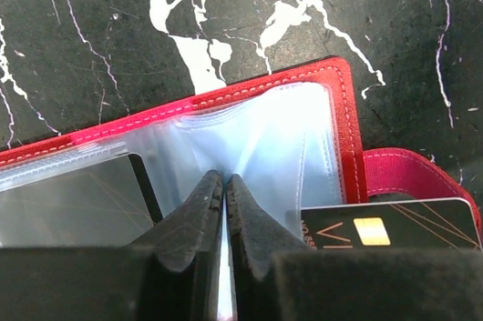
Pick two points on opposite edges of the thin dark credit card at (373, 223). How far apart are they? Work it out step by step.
True size: about 4.7 cm
Endpoints: (302, 224), (474, 223)
Size in pixels = sqrt((474 - 302)^2 + (224 - 223)^2) = 172 px
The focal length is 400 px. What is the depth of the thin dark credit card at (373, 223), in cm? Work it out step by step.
Depth = focal length * true size / size in pixels = 400 * 4.7 / 172 = 10.9 cm
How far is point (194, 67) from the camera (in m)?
0.137
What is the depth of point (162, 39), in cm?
13.1
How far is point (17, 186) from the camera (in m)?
0.139
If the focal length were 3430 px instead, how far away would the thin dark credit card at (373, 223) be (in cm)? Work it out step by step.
Depth = focal length * true size / size in pixels = 3430 * 4.7 / 172 = 93.7 cm
